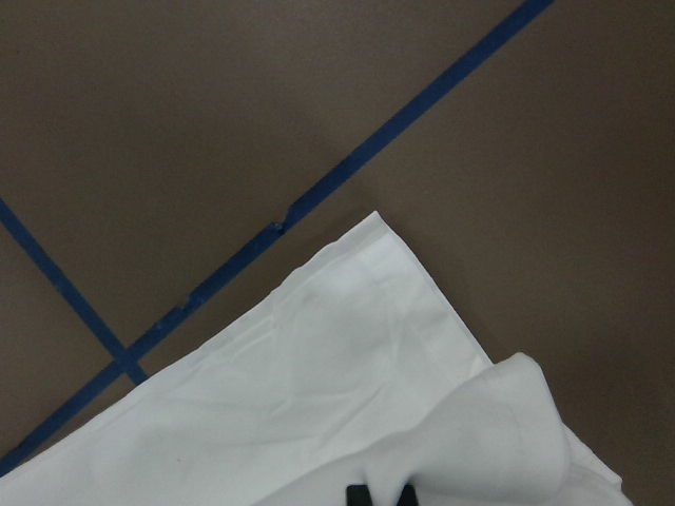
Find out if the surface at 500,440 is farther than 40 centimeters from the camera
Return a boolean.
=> False
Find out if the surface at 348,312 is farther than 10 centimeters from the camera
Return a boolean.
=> True
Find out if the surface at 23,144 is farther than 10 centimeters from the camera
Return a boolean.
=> True
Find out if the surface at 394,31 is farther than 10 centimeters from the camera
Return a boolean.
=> True
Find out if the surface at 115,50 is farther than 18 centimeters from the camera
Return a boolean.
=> True
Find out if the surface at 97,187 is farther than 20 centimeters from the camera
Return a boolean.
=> True
